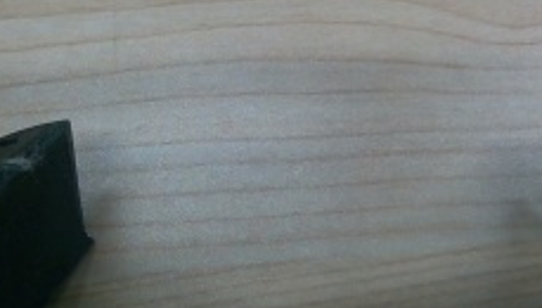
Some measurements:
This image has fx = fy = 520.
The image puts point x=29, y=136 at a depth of 3.1 inches.
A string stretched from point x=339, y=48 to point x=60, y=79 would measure 2.5 inches.
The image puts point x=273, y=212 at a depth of 4.0 inches.
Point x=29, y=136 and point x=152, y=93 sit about 1.4 inches from each other.
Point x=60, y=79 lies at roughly 4.4 inches from the camera.
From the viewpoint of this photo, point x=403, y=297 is 3.7 inches away.
